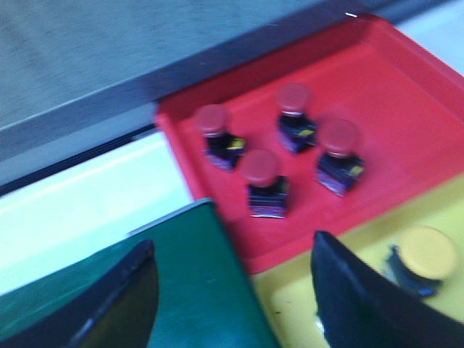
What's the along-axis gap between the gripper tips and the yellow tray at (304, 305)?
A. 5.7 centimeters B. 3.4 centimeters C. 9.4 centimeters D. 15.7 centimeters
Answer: D
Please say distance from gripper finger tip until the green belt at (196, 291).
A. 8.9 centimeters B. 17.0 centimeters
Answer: B
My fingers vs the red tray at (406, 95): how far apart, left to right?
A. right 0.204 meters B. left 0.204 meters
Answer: A
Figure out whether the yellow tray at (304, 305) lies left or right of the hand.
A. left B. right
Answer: B
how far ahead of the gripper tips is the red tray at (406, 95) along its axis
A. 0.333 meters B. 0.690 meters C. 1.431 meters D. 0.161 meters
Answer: A
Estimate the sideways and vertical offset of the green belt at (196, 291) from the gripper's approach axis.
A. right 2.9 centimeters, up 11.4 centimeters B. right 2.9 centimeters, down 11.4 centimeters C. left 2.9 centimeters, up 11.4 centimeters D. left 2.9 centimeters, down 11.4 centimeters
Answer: D
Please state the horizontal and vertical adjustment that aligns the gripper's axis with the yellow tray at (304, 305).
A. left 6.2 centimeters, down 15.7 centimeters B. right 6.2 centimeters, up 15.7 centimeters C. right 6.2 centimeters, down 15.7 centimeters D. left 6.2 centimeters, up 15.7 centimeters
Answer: C
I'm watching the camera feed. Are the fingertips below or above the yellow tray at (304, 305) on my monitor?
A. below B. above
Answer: B
